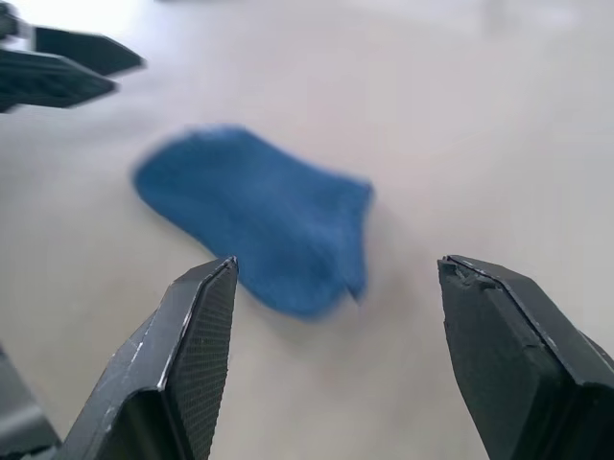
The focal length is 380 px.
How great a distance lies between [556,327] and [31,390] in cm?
23.0

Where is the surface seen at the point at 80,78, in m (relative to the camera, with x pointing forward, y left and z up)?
(0.226, 0.134, 0.092)

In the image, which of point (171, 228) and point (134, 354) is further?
point (171, 228)

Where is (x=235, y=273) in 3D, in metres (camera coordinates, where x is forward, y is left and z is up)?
(0.102, 0.018, -0.012)

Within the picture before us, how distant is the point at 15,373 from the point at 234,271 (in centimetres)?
17.4

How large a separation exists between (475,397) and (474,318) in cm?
1.6

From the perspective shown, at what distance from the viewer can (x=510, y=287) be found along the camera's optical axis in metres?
0.07

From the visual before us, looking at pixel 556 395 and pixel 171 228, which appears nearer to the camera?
pixel 556 395

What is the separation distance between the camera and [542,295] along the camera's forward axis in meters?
0.07

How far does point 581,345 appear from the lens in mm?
61

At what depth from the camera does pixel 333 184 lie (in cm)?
20.8

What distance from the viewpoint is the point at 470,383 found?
79 mm

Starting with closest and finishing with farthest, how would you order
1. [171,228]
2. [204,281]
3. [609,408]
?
[609,408], [204,281], [171,228]

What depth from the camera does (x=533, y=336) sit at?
63 mm

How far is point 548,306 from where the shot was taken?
0.07 m

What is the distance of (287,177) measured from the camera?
0.22 metres

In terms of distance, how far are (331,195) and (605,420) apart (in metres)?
0.16

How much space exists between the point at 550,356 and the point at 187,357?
60 millimetres

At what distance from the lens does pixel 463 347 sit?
0.08 metres

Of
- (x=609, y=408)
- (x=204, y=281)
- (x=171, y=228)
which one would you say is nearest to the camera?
(x=609, y=408)

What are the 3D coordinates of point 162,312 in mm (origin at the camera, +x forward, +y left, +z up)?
(70, 26, -15)

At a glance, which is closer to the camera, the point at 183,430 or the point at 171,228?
the point at 183,430
